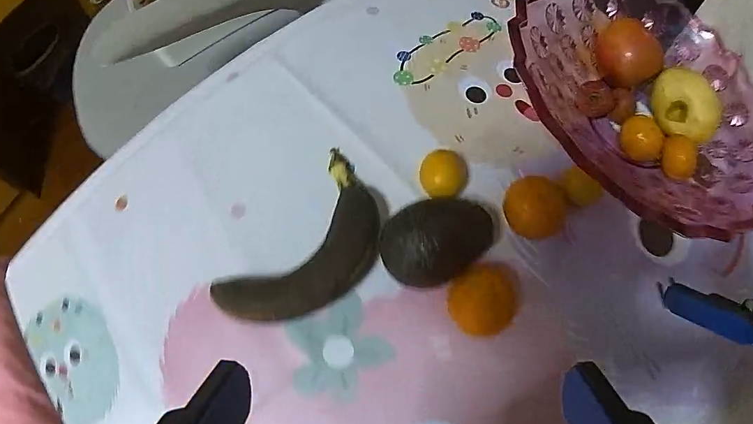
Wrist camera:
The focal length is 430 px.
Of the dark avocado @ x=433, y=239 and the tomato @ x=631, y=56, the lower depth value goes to the dark avocado.
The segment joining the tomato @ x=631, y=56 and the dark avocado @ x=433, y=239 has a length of 24.3 cm.
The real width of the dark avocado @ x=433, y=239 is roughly 5.2 cm.
